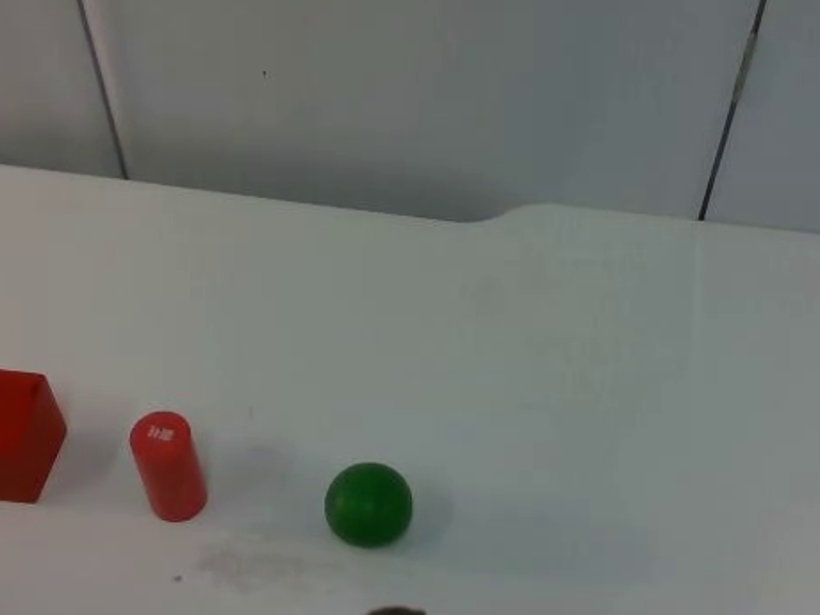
- Tell me if the ball would slide into a 26 mm opening without touching the sides. Write 1 for yes and 0 for no.
- 0
